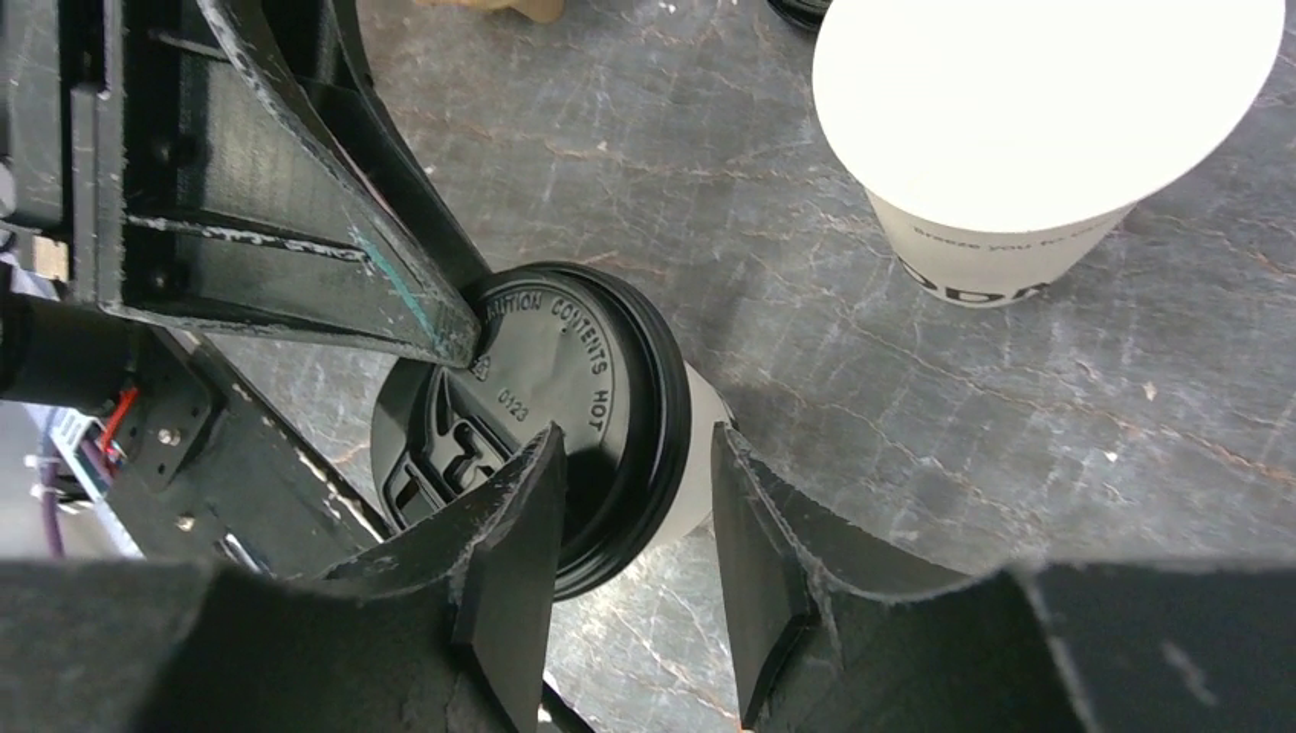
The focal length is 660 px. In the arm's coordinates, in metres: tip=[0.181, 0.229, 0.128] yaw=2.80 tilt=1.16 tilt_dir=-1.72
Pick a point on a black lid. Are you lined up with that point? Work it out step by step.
Black lid: pixel (578, 365)
Where the gripper would land if it went straight down: (647, 445)
Gap right in the image: about -0.018 m
Gap up in the image: about 0.020 m
Image right, in the arm's axes = (cos(yaw), sin(yaw)) = (cos(2.80), sin(2.80)) = (-0.942, 0.335)
Image up, in the arm's axes = (-sin(yaw), cos(yaw)) = (-0.335, -0.942)
Move = gap right * image right + gap up * image up = -0.018 * (-0.942, 0.335) + 0.020 * (-0.335, -0.942) = (0.010, -0.025) m
Goal = tip + move = (0.181, 0.229) + (0.010, -0.025) = (0.191, 0.204) m
Length of the move = sqrt(0.010^2 + (-0.025)^2) = 0.027 m
Lined up (within 0.02 m)? 0.027 >= 0.02, so no
